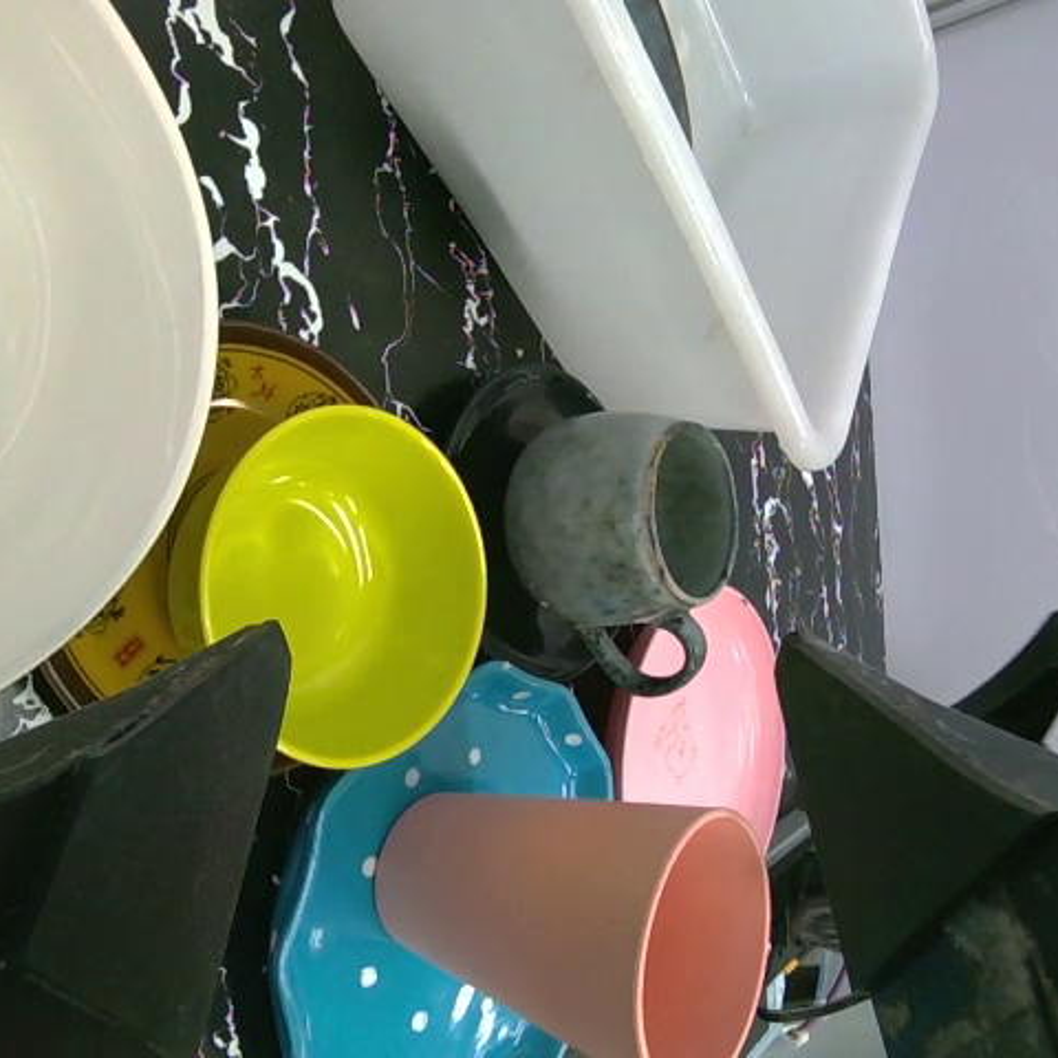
Input: To slide the plate at (355, 992) to the nearest side edge of the photo, which way should it move, right or left?
Output: left
Input: Which side of the image is free of the plate at (355, 992), right or left?
Output: right
